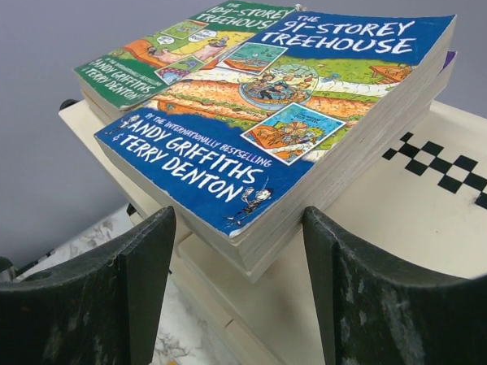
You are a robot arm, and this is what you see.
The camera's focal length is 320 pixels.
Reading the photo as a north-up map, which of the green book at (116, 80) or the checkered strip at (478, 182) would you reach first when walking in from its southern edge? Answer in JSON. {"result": "the checkered strip"}
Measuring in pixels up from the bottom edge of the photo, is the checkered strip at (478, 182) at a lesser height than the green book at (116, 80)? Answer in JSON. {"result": "yes"}
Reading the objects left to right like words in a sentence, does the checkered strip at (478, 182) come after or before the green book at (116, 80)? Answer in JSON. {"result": "after"}
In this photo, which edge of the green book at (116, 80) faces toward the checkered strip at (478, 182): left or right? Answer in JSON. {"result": "right"}
